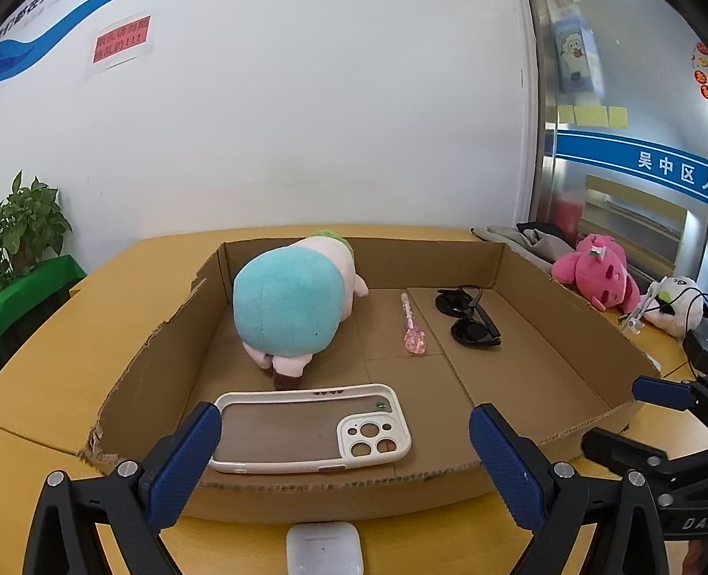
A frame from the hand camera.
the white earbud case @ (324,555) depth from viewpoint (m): 0.12
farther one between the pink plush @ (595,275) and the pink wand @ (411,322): pink plush
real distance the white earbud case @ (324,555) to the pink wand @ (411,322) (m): 0.28
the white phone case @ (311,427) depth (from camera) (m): 0.22
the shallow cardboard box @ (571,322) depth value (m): 0.31
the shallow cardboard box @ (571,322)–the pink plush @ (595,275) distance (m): 0.27
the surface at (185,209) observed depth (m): 0.82
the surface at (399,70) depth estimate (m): 0.75
